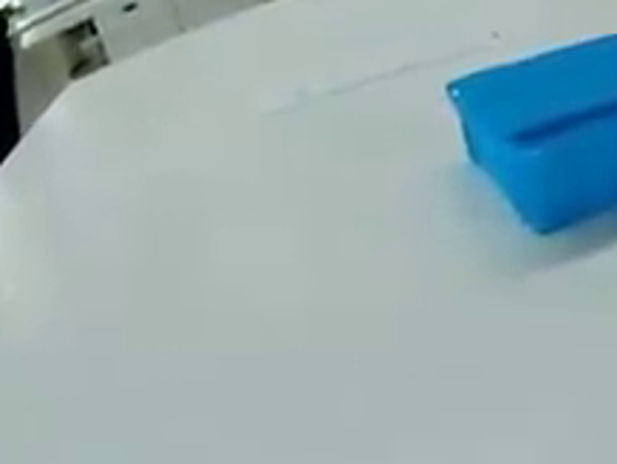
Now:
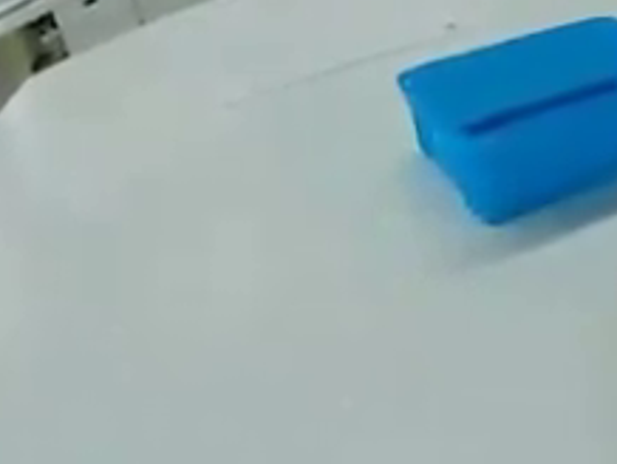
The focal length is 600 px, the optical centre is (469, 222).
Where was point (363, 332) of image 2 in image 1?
[411, 340]
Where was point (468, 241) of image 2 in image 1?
[515, 250]
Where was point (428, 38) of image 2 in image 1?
[473, 47]
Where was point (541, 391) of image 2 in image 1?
[589, 401]
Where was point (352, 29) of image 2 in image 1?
[395, 38]
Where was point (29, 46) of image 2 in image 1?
[69, 52]
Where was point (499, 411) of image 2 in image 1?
[546, 420]
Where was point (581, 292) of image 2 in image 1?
out of view
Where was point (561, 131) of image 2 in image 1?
[609, 141]
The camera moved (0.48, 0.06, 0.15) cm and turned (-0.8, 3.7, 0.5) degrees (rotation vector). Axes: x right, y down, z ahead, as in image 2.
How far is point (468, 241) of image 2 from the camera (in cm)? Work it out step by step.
In image 1: (515, 250)
Lens distortion: small
Without the rotation = (515, 250) rotated by (0.8, -3.7, -0.5) degrees = (476, 241)
Parallax in x = 476 - 468 = 8 px, too small to triangulate
Depth by eye ≈ 31.8 cm
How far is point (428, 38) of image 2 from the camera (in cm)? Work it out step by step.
In image 1: (473, 47)
Lens distortion: too large to triangulate
Depth by eye ≈ 57.3 cm
